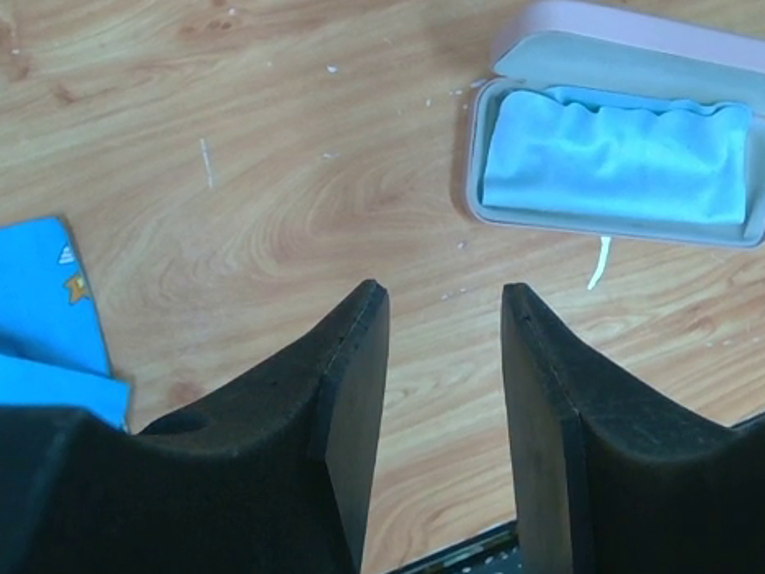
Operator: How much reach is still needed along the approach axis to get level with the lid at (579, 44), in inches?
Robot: Estimated 5.6 in.
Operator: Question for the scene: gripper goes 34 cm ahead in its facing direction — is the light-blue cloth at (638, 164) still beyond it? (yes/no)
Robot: no
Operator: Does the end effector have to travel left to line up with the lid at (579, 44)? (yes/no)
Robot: no
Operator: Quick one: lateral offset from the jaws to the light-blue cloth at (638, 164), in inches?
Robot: From here, 3.6 in to the right.
